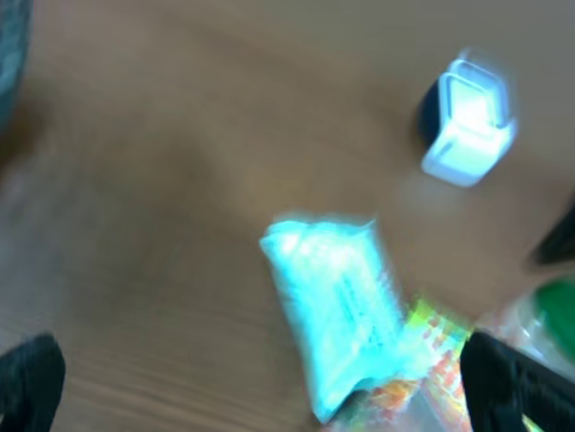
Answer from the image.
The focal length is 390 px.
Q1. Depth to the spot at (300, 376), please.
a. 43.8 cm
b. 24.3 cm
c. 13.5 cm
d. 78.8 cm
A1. b.

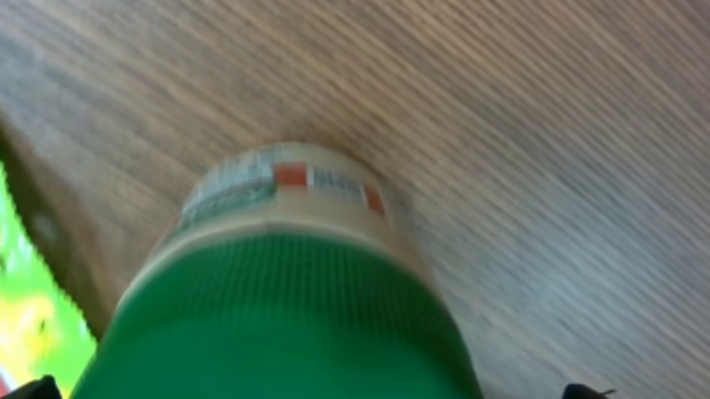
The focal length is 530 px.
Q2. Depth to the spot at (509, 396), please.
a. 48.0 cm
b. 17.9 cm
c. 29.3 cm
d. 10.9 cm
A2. b.

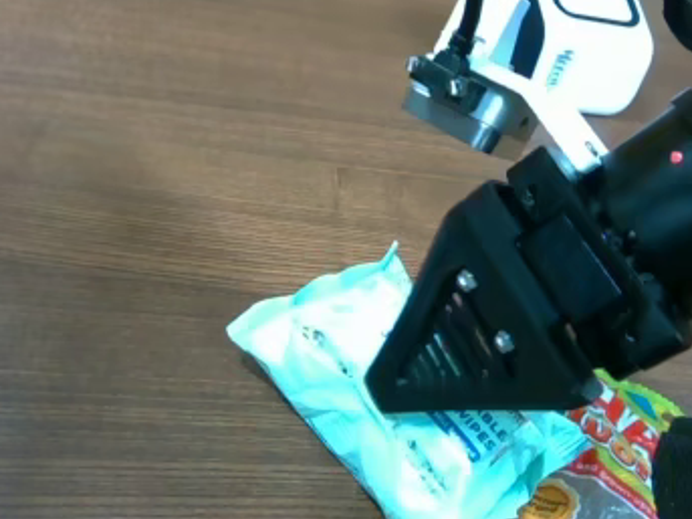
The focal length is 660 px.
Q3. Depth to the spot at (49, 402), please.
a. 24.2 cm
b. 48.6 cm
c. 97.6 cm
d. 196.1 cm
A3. a.

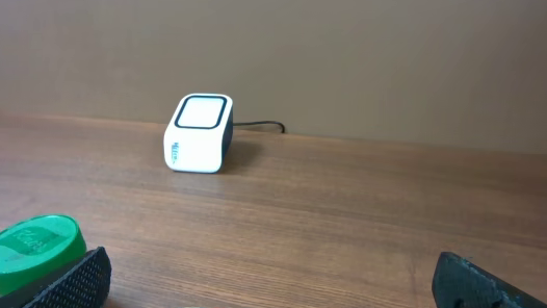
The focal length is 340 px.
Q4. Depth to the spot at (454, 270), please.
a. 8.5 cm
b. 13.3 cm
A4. a.

